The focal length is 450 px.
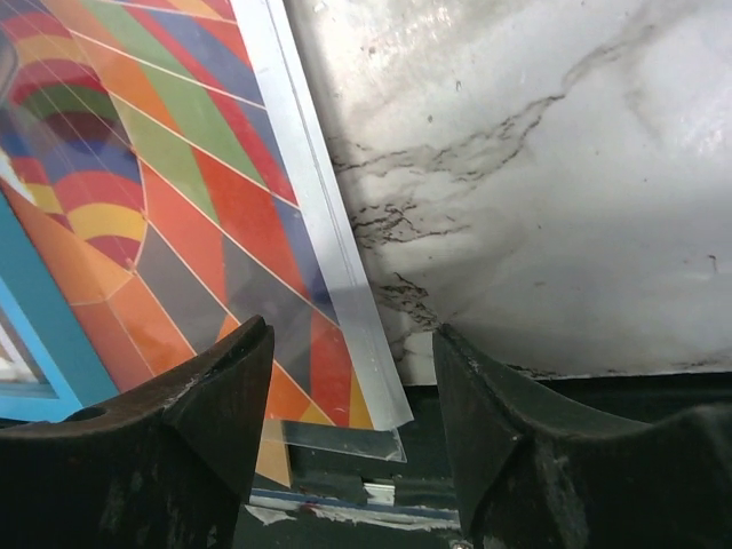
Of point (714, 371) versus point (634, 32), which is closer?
point (634, 32)

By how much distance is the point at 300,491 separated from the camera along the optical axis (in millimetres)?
230

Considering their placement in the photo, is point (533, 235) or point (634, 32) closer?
point (634, 32)

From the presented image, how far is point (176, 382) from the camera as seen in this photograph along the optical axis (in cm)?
9.5

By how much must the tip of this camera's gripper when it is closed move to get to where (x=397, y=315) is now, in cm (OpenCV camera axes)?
(1.5, -0.7, 0.7)

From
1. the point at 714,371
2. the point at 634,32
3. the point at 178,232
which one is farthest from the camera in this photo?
the point at 178,232

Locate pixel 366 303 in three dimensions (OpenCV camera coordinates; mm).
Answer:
(-1, 9, 156)

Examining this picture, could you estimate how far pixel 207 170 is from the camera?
0.526 feet

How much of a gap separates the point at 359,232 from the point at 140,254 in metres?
0.109

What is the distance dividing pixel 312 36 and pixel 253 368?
9.5cm

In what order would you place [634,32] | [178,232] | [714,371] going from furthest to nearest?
[178,232] → [714,371] → [634,32]

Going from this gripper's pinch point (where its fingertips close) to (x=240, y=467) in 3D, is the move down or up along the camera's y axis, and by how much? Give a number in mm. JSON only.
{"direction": "down", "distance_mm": 28}

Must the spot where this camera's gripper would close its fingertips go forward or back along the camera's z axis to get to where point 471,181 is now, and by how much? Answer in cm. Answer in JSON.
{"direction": "back", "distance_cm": 2.4}

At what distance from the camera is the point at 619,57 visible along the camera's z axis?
0.099 m

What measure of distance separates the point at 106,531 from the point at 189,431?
0.022m

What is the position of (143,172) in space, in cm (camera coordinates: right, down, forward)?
(-8.8, -4.1, 17.3)

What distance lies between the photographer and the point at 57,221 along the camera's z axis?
0.213 m

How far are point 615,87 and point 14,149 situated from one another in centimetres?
24.3

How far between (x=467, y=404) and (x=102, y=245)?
18.6 cm

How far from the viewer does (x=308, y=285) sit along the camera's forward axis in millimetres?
164

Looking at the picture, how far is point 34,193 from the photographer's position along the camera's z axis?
0.211 meters

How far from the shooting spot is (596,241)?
0.385 ft

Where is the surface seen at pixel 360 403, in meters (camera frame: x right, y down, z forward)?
(-0.003, 0.049, 0.176)

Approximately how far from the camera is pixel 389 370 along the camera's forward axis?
0.161 metres

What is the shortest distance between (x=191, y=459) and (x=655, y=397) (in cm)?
12.5

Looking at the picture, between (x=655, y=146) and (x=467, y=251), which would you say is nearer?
(x=655, y=146)

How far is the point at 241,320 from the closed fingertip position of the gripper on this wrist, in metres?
0.060
